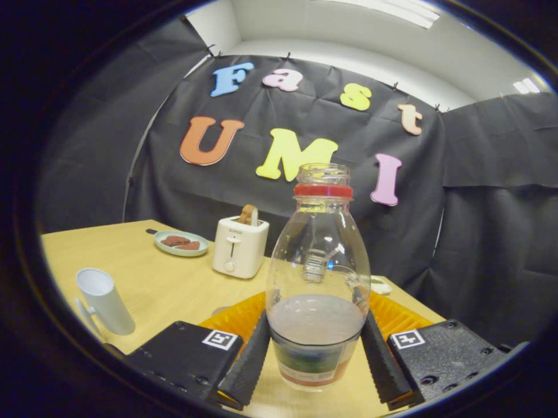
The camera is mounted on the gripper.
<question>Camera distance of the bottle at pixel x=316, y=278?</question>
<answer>8.1 centimetres from the camera.</answer>
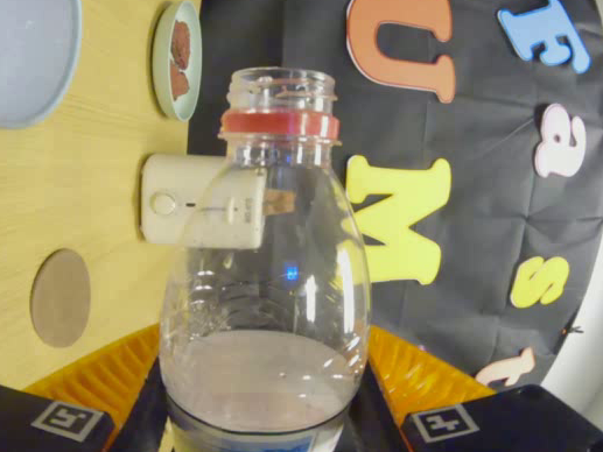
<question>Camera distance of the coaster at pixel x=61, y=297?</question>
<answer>28.0 centimetres from the camera.</answer>
